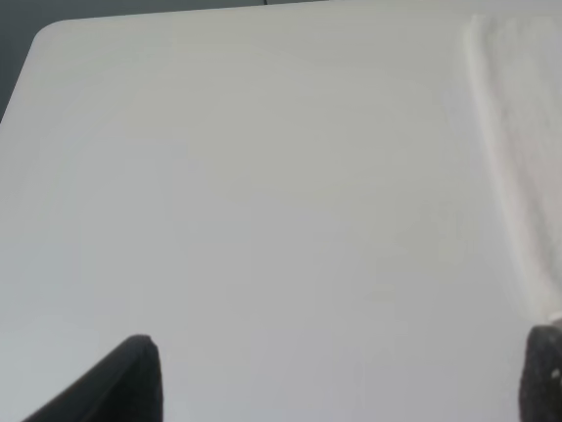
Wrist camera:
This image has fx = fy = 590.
Operator: If you want to line up with the towel near <558, 166>, is it a left or a right move?
Robot: right
